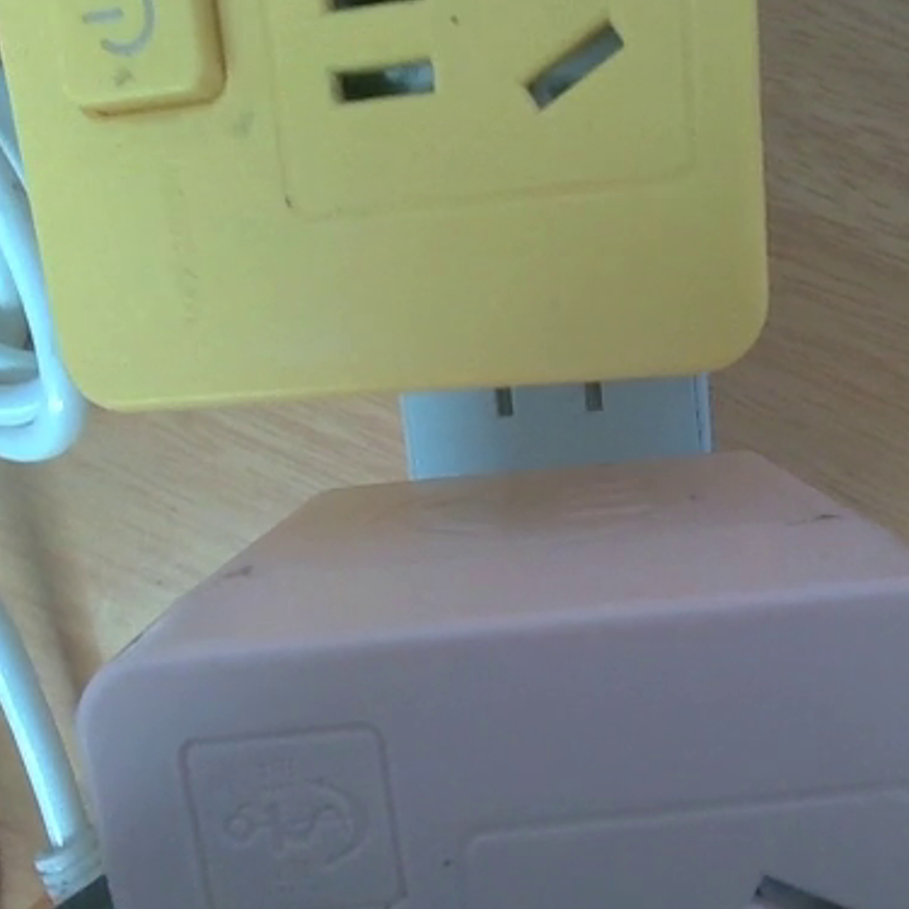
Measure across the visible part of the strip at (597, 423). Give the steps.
Real size ~ 4.4 cm
Opposite edges: (404, 437), (713, 416)
Size in pixels = sqrt((713 - 404)**2 + (437 - 416)**2) = 310 px
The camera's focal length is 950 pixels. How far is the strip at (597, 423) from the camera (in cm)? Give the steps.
Depth = focal length * real size / size in pixels = 950 * 4.4 / 310 = 13.5 cm
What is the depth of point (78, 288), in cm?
7.7
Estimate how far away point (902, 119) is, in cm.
14.2
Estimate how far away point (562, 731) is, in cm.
5.9
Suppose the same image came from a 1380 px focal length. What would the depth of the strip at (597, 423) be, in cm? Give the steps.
Depth = focal length * real size / size in pixels = 1380 * 4.4 / 310 = 19.6 cm
